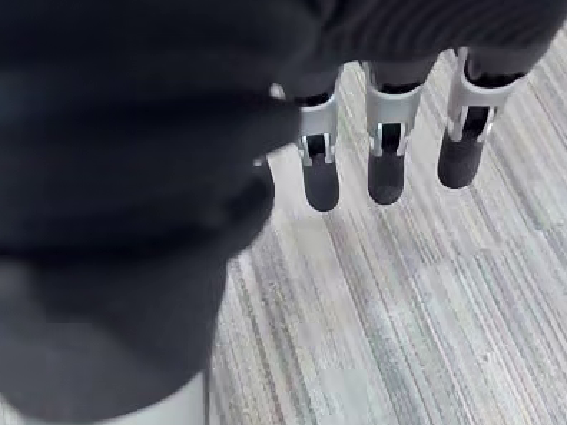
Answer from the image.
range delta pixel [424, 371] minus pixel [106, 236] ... 41.9 centimetres
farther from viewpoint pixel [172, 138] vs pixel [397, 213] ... pixel [397, 213]
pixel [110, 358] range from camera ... 8.3 centimetres
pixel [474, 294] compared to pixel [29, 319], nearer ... pixel [29, 319]
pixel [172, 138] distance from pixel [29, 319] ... 4.0 centimetres
